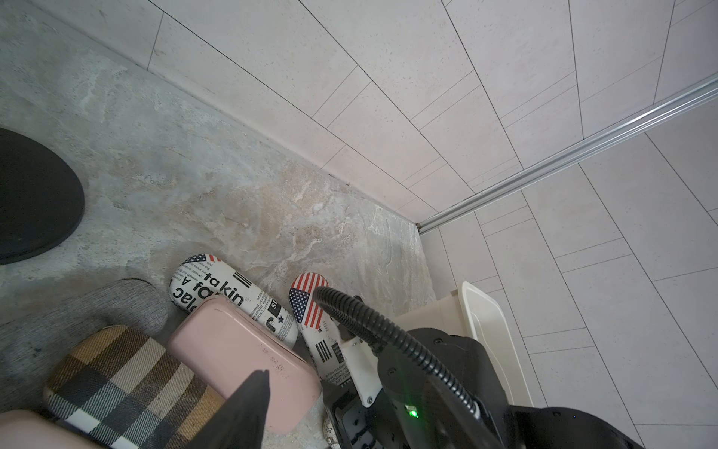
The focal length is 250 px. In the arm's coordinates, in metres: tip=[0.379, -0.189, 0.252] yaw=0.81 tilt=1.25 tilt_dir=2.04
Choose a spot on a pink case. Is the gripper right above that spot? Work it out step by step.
Pink case: pixel (225, 347)
Going straight down, the gripper lands at: (181, 407)
Gap right in the image ≈ 0.024 m
Gap up in the image ≈ 0.048 m
Image right, in the arm's axes = (cos(yaw), sin(yaw)) = (cos(0.81), sin(0.81)) = (0.689, 0.724)
Image up, in the arm's axes = (-sin(yaw), cos(yaw)) = (-0.724, 0.689)
Move = gap right * image right + gap up * image up = 0.024 * (0.689, 0.724) + 0.048 * (-0.724, 0.689) = (-0.018, 0.050) m
New position = tip + move = (0.379, -0.189) + (-0.018, 0.050) = (0.361, -0.139) m
Distance to move = sqrt((-0.018)^2 + 0.050^2) = 0.053 m
Lined up (within 0.02 m)? 0.053 >= 0.02, so no
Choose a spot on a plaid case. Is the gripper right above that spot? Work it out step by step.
Plaid case: pixel (120, 390)
Going straight down, the gripper lands at: (181, 407)
Gap right in the image ≈ -0.044 m
Gap up in the image ≈ 0.006 m
Image right, in the arm's axes = (cos(yaw), sin(yaw)) = (cos(0.81), sin(0.81)) = (0.689, 0.724)
Image up, in the arm's axes = (-sin(yaw), cos(yaw)) = (-0.724, 0.689)
Move = gap right * image right + gap up * image up = -0.044 * (0.689, 0.724) + 0.006 * (-0.724, 0.689) = (-0.035, -0.028) m
New position = tip + move = (0.379, -0.189) + (-0.035, -0.028) = (0.344, -0.217) m
Distance to move = sqrt((-0.035)^2 + (-0.028)^2) = 0.045 m
Lined up (within 0.02 m)? 0.045 >= 0.02, so no
